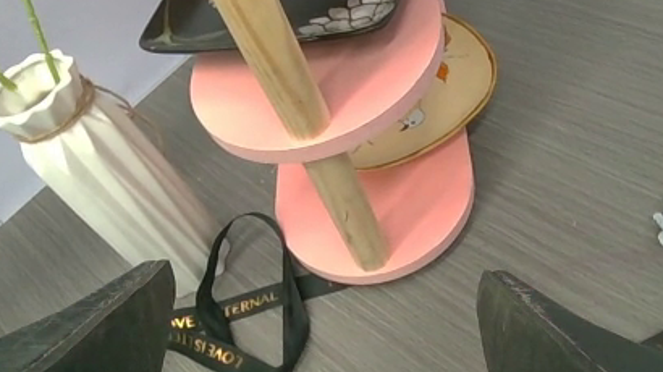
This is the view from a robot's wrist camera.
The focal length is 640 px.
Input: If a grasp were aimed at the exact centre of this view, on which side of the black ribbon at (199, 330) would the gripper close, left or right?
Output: Right
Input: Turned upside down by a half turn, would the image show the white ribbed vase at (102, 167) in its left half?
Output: No
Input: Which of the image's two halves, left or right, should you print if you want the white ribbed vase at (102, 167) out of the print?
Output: Right
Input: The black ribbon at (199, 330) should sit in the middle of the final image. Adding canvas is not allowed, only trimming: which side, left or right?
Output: Right
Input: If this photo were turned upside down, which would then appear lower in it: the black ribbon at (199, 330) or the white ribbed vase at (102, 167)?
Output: The white ribbed vase
